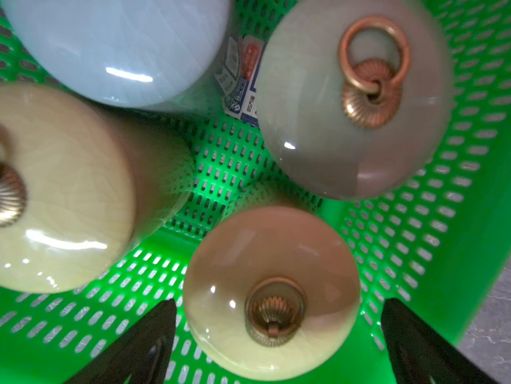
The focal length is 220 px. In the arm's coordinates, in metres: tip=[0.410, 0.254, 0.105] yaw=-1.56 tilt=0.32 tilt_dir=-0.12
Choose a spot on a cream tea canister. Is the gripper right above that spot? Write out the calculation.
Cream tea canister: at (272, 291)
Where the gripper would land: (276, 313)
Offset right in the image ~ -0.002 m
Offset up in the image ~ 0.016 m
Image right, in the arm's axes = (cos(yaw), sin(yaw)) = (cos(-1.56), sin(-1.56)) = (0.011, -1.000)
Image up, in the arm's axes = (-sin(yaw), cos(yaw)) = (1.000, 0.011)
Move = offset right * image right + offset up * image up = -0.002 * (0.011, -1.000) + 0.016 * (1.000, 0.011) = (0.016, 0.002) m
Goal = tip + move = (0.410, 0.254) + (0.016, 0.002) = (0.426, 0.256) m
Distance to move = sqrt(0.016**2 + 0.002**2) = 0.016 m
Lined up (within 0.02 m)? 0.016 < 0.02, so yes
